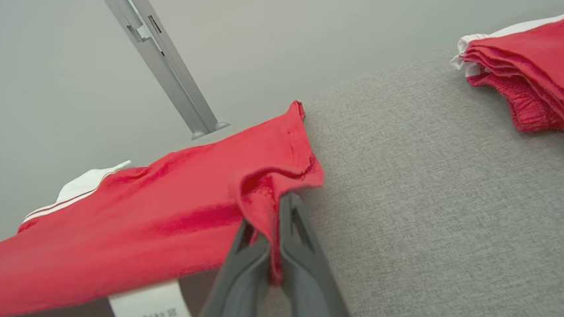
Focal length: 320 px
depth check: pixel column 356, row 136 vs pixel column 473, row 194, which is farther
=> Pixel column 356, row 136
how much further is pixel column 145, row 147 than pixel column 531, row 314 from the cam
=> 64 cm
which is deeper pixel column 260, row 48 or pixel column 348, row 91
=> Pixel column 260, row 48
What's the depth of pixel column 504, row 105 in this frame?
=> 28 cm
